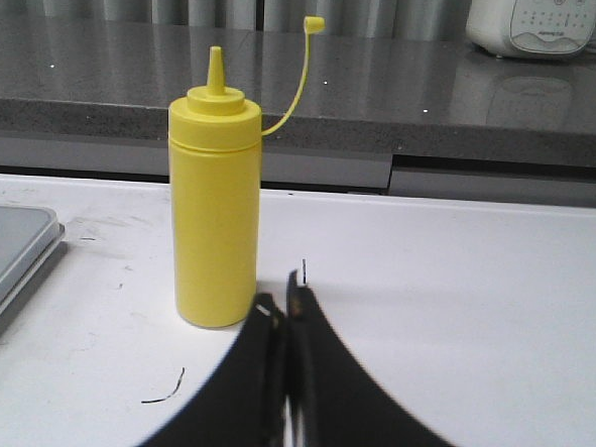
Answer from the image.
### Does the hand's line of travel pass the bottle at (216, 134) at a distance of 0.02 meters or less?
Options: No | Yes
No

### How far left/right must the TCP travel to sit in line with the scale at (6, 242)?
Options: 0.219 meters to the right | 0.219 meters to the left
0.219 meters to the left

